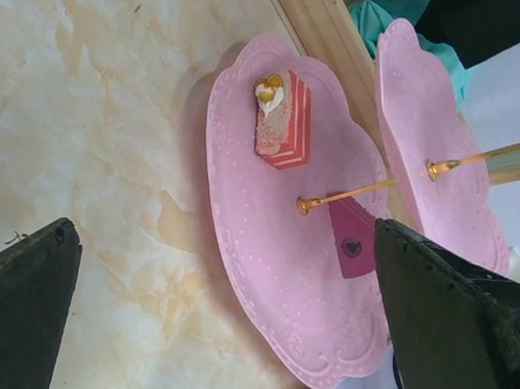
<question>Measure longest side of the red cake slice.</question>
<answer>approx. 6.7 centimeters</answer>
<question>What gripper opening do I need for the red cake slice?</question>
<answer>approx. 3.8 centimeters</answer>
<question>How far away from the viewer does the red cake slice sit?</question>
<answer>approx. 35.3 centimeters</answer>
